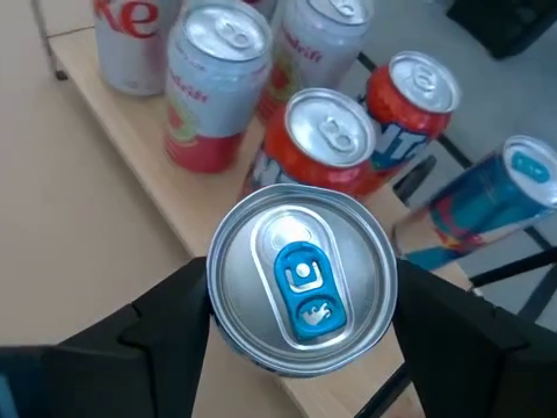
camera to the red can @ [319, 144] distance pls
[cm]
20.8

Relative to the camera, is the slim blue can @ [302, 279] nearer than the spot at [73, 288]? True or false?
True.

Going by depth from the camera, is the spot at [125, 116] the nearer one relative to the spot at [140, 309]? True or false?
False.

Which is nearer to the camera, would you say: the spot at [12, 138] or the spot at [247, 287]?
spot at [247, 287]

How far does the spot at [503, 175] lie from the point of view of this shot, in cm?
23.1

Is the spot at [202, 94] less than 10 cm away from where the picture was taken? True or false?
False.

I'm wondering how far the spot at [140, 309] is from the slim blue can @ [302, 279]. [cm]
4.3

